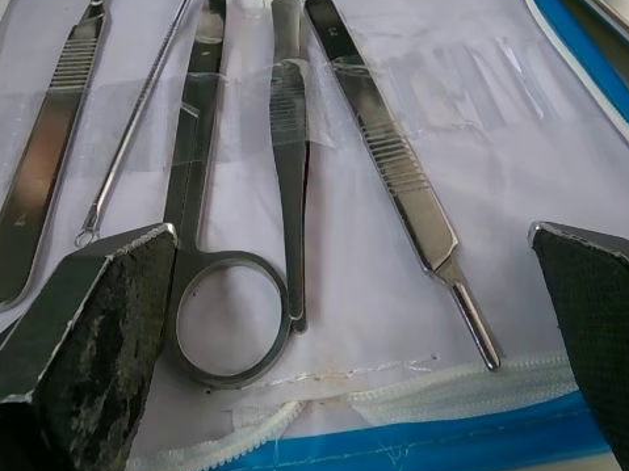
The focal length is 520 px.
- larger camera distance the spot at pixel [619, 41] or the spot at pixel [214, 389]: spot at pixel [619, 41]
- larger camera distance the spot at pixel [424, 80] or the spot at pixel [105, 297]: spot at pixel [424, 80]
- larger camera distance the spot at pixel [248, 306] or the spot at pixel [356, 49]: spot at pixel [356, 49]
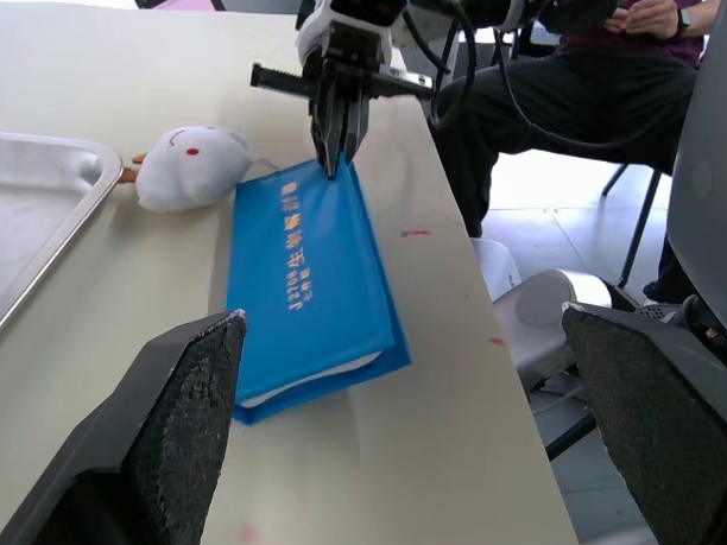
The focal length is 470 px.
- larger camera distance the spot at pixel [339, 229] or the spot at pixel [295, 170]: spot at pixel [295, 170]
- larger camera distance the spot at pixel [35, 354] or the spot at pixel [217, 227]: spot at pixel [217, 227]
- larger camera distance the spot at pixel [552, 350] or the spot at pixel [227, 225]: spot at pixel [552, 350]
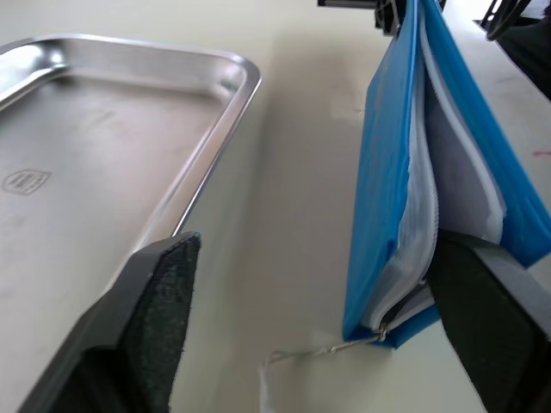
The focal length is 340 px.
- larger camera distance the spot at pixel [140, 168] or the spot at pixel [156, 56]: spot at pixel [156, 56]
- larger camera distance the spot at pixel [254, 87] or the spot at pixel [144, 302]: spot at pixel [254, 87]
- larger camera distance the spot at pixel [179, 293] or the spot at pixel [93, 143]: spot at pixel [93, 143]
